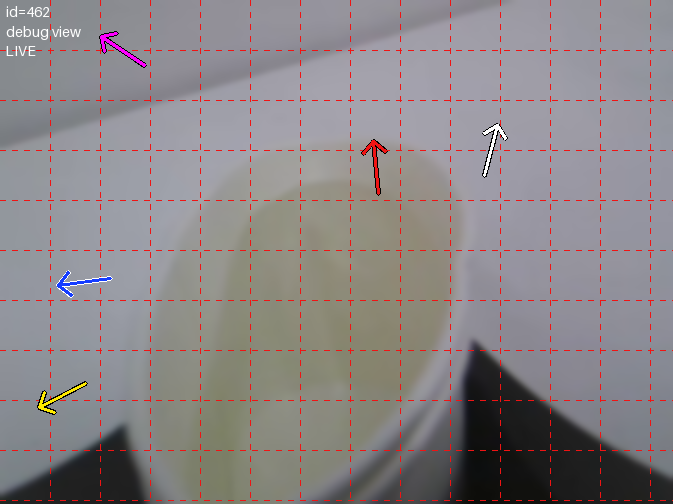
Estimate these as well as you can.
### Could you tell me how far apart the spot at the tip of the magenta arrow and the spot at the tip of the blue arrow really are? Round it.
roughly 18 cm

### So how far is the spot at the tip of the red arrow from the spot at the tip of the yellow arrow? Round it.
Best guess: 19 cm.

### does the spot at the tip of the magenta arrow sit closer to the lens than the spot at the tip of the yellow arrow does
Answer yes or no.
No

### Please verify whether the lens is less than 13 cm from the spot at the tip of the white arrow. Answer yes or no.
No

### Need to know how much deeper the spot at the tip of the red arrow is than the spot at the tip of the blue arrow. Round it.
6 cm farther.

